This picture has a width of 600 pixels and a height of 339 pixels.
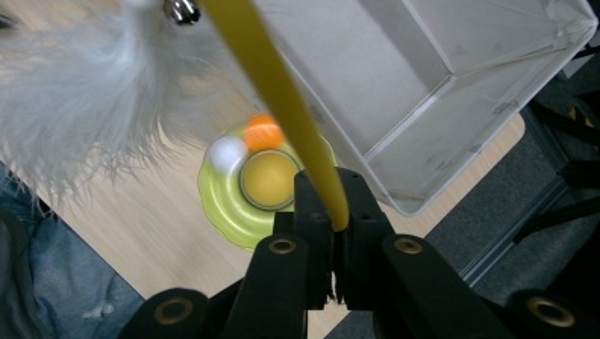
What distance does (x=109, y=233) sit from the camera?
406mm

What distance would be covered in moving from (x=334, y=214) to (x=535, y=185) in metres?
1.565

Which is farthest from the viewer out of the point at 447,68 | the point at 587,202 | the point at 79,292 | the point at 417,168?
the point at 587,202

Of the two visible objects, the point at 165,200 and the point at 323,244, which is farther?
the point at 165,200

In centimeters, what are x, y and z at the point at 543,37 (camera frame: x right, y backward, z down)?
(26.6, -36.2, -14.5)

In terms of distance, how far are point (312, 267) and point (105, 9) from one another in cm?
46.0

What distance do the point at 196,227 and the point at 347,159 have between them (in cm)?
24.1

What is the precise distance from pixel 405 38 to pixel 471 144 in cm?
24.5

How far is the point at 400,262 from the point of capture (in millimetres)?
66

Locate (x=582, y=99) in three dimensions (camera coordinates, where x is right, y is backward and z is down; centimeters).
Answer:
(110.6, -129.5, -27.6)

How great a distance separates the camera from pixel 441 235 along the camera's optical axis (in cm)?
124.8

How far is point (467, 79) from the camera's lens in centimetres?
46.5

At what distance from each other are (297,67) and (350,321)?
3.529 feet

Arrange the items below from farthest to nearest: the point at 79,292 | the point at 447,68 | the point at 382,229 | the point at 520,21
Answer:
the point at 447,68 → the point at 79,292 → the point at 520,21 → the point at 382,229

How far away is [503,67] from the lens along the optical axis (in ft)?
1.324

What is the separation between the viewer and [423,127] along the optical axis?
0.433 metres

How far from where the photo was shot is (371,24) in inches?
18.64

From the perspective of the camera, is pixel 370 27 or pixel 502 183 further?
pixel 502 183

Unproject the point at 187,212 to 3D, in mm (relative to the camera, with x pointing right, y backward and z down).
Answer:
(-147, -426, 56)

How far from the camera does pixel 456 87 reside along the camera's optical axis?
18.71 inches

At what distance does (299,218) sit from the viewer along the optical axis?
83mm

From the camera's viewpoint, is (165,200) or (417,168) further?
(165,200)

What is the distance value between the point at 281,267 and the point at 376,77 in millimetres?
453
